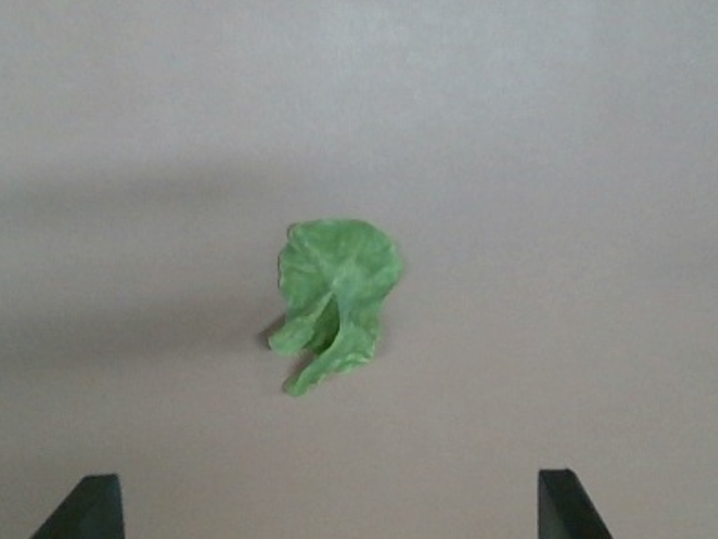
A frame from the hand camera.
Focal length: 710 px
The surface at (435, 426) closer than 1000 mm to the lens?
Yes.

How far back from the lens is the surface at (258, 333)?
Approximately 524 mm.

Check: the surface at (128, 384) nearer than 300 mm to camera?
No.

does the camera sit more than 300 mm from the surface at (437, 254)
Yes.

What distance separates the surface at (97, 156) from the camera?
Roughly 479 mm.

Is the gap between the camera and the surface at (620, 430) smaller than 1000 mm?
Yes.

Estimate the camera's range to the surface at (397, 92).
I'd say 489 mm.

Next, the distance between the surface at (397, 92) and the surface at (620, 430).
That's roughly 324 mm.

